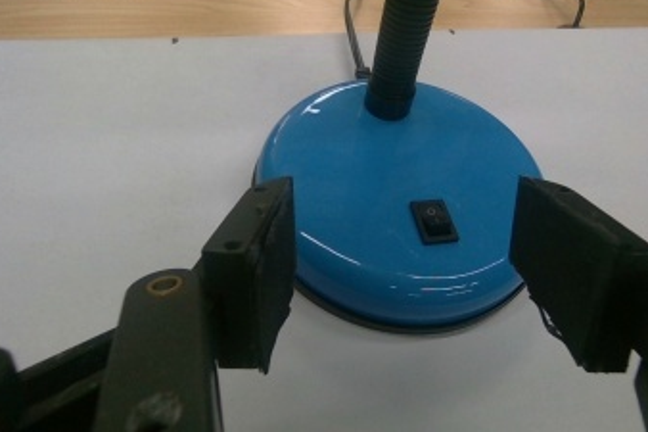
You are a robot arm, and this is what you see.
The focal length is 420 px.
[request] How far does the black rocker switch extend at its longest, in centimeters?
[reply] around 1.9 centimeters
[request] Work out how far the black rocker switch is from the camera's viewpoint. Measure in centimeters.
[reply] around 16.7 centimeters
